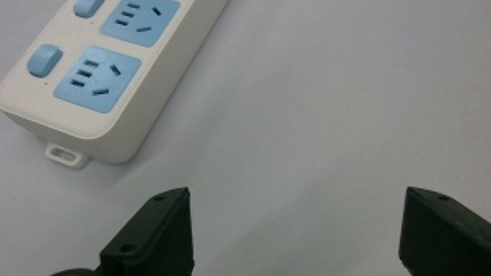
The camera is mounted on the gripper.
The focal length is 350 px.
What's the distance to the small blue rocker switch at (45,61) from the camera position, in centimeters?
17.4 cm
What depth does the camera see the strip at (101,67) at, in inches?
6.8 in
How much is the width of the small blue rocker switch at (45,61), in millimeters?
14 mm
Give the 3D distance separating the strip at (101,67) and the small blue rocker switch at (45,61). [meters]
0.029 m
